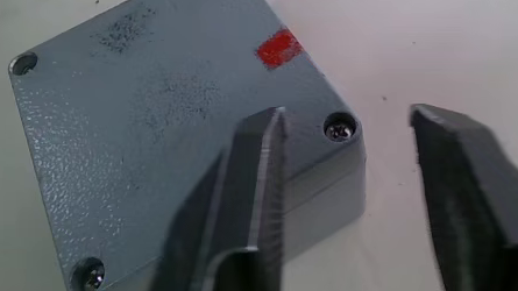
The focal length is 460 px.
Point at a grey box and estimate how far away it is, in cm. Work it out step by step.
Location: (130, 100)
Opposite edges: (34, 164), (330, 86)
Size in pixels = sqrt((330 - 34)^2 + (164 - 86)^2) = 306 px
Real size ≈ 7.7 cm
Depth = focal length * real size / size in pixels = 460 * 7.7 / 306 = 11.6 cm
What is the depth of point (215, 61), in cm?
12.3
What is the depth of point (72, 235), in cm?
10.2
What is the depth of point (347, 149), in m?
0.104
